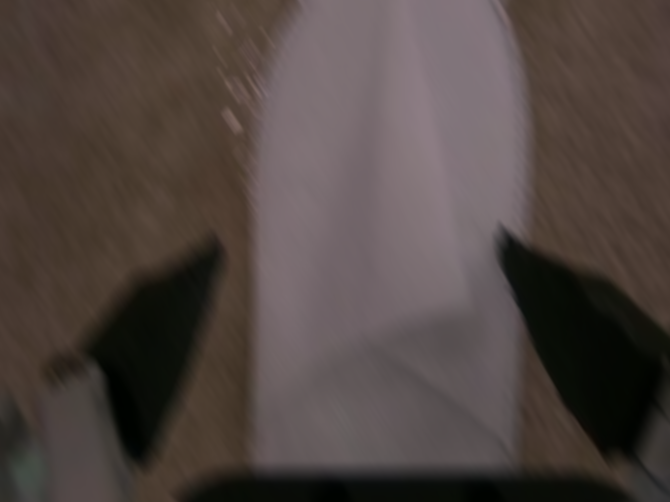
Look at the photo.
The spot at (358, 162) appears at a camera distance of 143 millimetres.
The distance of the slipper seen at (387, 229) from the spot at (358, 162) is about 26 millimetres.
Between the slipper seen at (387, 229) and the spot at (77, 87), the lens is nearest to the slipper seen at (387, 229).
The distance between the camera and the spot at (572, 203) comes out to 131 millimetres.
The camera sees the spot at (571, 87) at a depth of 138 millimetres.
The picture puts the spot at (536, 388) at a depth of 122 millimetres.
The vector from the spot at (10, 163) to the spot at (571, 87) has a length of 294 millimetres.
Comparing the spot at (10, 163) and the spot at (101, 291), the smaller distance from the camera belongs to the spot at (101, 291).
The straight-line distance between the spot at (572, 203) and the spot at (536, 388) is 56 millimetres.
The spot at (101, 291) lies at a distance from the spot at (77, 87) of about 99 millimetres.
